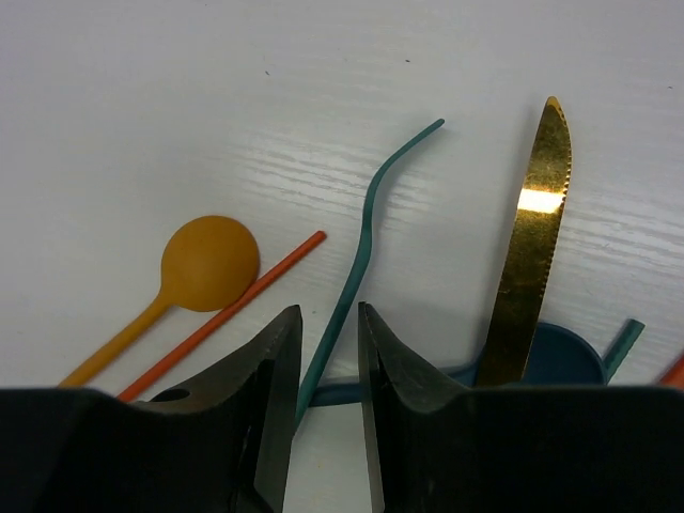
measured distance pixel x=563, y=307 to pixel x=0, y=114 (mm): 279
camera-to-pixel x=291, y=462 distance (mm): 194
viewer distance to pixel x=563, y=307 (mm): 164
